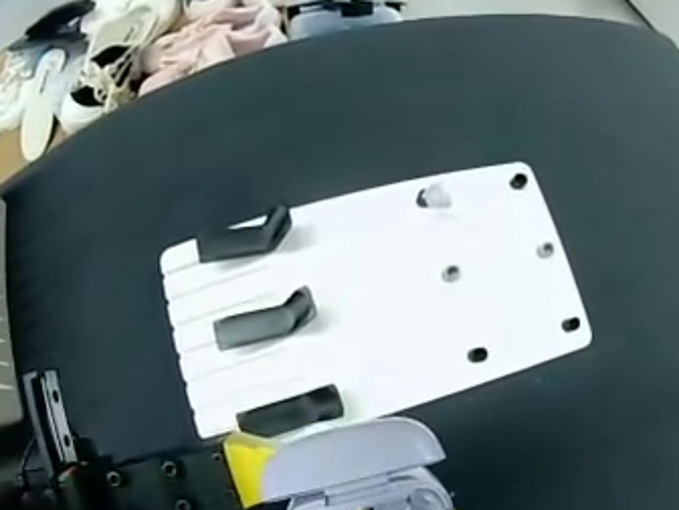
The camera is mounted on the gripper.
| distance from camera to the lavender earbud case at pixel <372, 500> | 102 millimetres |
| true distance point <289, 306> to the lavender earbud case at pixel <372, 500> | 170 millimetres |
| depth at point <589, 298> | 300 millimetres |
| distance camera to point <306, 306> | 260 millimetres |
